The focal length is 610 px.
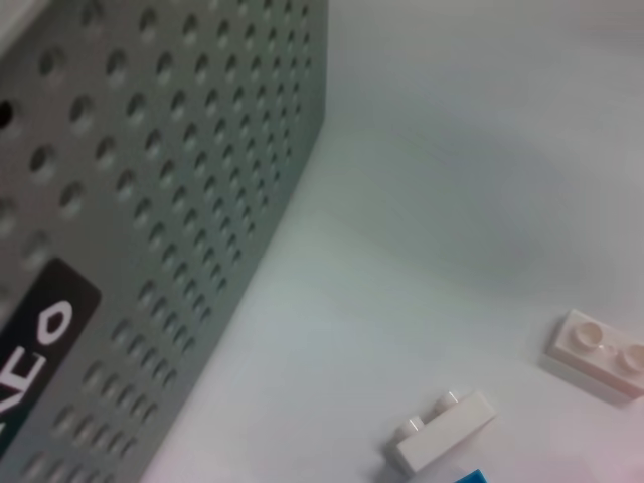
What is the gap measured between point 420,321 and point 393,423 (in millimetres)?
36

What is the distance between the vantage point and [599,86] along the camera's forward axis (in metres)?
0.258

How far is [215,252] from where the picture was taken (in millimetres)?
169

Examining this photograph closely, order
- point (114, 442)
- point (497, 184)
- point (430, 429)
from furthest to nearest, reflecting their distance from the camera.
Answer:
point (497, 184) → point (430, 429) → point (114, 442)

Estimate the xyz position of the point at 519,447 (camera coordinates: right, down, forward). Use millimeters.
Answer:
(65, 65, 198)

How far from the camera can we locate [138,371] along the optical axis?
0.151 meters

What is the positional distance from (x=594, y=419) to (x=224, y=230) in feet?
0.438

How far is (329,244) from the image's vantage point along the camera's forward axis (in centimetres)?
23.0

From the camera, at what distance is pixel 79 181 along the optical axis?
10.3 cm

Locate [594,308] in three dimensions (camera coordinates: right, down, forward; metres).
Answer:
(0.097, 0.022, 0.217)

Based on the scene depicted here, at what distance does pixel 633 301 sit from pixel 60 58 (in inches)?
7.94

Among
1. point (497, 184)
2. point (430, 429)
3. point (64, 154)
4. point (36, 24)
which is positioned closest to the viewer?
point (36, 24)

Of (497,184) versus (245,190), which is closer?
(245,190)

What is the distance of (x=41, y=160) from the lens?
0.304 feet

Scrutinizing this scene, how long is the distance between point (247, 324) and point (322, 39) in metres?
0.100

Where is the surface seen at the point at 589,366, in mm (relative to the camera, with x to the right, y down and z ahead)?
(89, 40, 201)

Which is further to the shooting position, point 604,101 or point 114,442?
point 604,101

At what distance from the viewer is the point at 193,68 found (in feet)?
0.409

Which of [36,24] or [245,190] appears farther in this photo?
[245,190]

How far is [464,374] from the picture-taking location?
208 mm

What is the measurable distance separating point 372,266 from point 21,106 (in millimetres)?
156

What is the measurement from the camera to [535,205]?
23.4 centimetres
